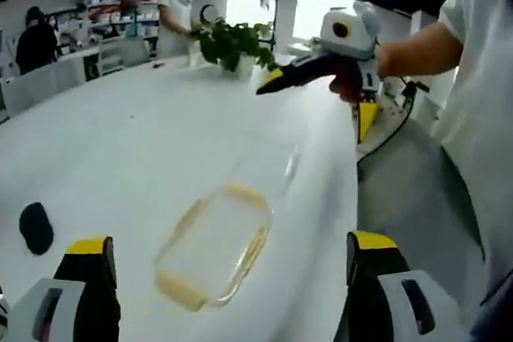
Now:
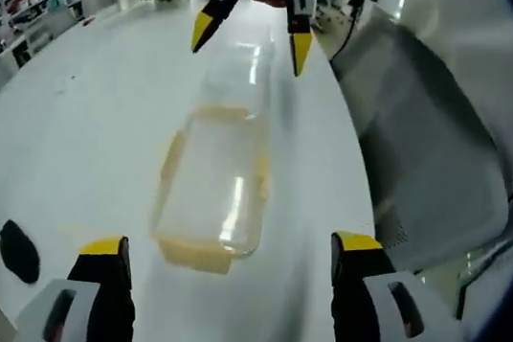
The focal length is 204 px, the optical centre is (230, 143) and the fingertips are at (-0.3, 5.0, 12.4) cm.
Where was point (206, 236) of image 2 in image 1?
[193, 281]
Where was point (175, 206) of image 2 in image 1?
[177, 255]
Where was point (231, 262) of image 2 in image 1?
[204, 304]
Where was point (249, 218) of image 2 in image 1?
[231, 280]
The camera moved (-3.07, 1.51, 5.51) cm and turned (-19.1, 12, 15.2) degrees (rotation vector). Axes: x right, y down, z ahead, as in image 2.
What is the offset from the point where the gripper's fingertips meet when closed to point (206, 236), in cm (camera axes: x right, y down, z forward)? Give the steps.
Same point in image 1: (193, 281)
Lens distortion: too large to triangulate
Depth by eye ≈ 18.1 cm
Right of the camera ≈ -2.3 cm
Down from the camera ≈ 9.0 cm
From the fingertips = (right, down, depth) - fingertips = (-2.3, 9.0, 18.1) - (-0.3, 5.0, 12.4) = (-2.0, 4.0, 5.7) cm
Between the fingers? no
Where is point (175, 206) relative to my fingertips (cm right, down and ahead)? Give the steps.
Same point in image 1: (177, 255)
Lens distortion: too large to triangulate
Depth by eye ≈ 19.9 cm
Right of the camera ≈ -5.7 cm
Down from the camera ≈ 6.5 cm
From the fingertips = (right, down, depth) - fingertips = (-5.7, 6.5, 19.9) - (-0.3, 5.0, 12.4) = (-5.4, 1.5, 7.5) cm
Between the fingers? no
